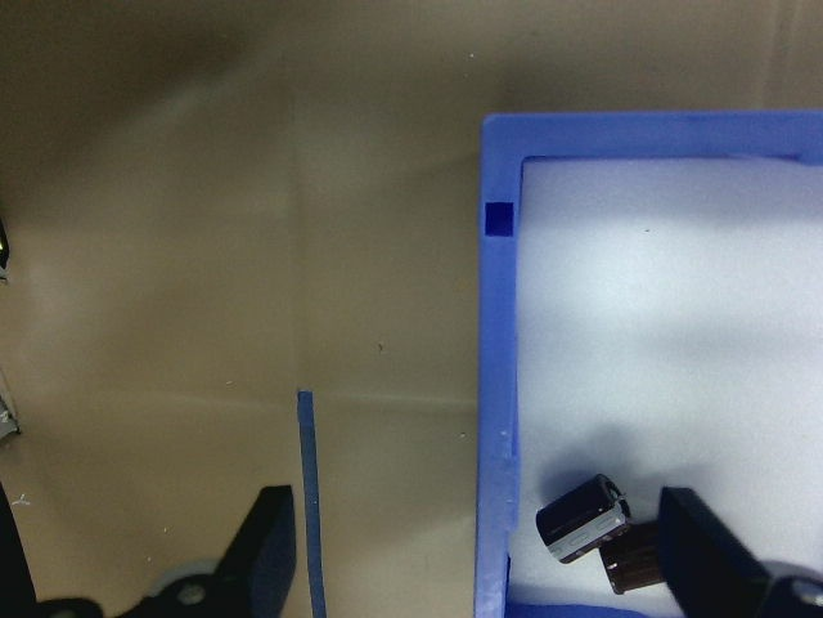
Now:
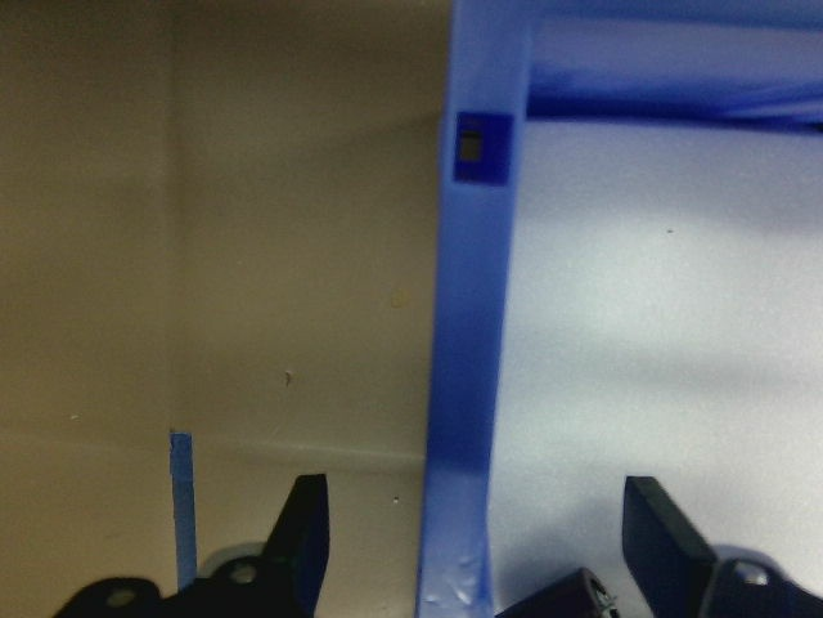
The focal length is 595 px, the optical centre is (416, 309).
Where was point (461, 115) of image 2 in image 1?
[487, 203]
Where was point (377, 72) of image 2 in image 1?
[434, 128]
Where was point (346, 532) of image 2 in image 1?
[426, 459]
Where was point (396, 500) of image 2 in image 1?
[462, 434]
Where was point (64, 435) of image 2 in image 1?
[222, 396]
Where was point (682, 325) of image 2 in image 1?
[661, 296]
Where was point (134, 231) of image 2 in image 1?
[268, 248]
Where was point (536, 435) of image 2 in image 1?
[561, 380]
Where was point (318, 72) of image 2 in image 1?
[393, 131]
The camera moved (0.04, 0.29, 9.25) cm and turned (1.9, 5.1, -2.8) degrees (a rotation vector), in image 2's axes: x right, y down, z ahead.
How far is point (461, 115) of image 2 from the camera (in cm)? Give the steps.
In image 1: (487, 203)
Lens distortion: small
With the camera's turn undone = (487, 203) rotated by (-1.9, -5.1, 2.8) degrees = (438, 226)
Parallax in y = 226 - 115 = 111 px
Pixels from centre = 226 - 309 = -83 px
Depth = (focal length * move down - pixels from centre * move ahead) / parallax = (595 * 0.29 - (-83) * 9.25) / 111 = (172.55 - (-767.75)) / 111 = 940.3 / 111 = 8.5 cm
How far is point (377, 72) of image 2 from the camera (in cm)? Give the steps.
In image 1: (434, 128)
Lens distortion: small
With the camera's turn undone = (434, 128) rotated by (-1.9, -5.1, 2.8) degrees = (389, 149)
Parallax in y = 149 - 72 = 77 px
Pixels from centre = 149 - 309 = -160 px
Depth = (focal length * move down - pixels from centre * move ahead) / parallax = (595 * 0.29 - (-160) * 9.25) / 77 = (172.55 - (-1480)) / 77 = 1652.55 / 77 = 21.5 cm
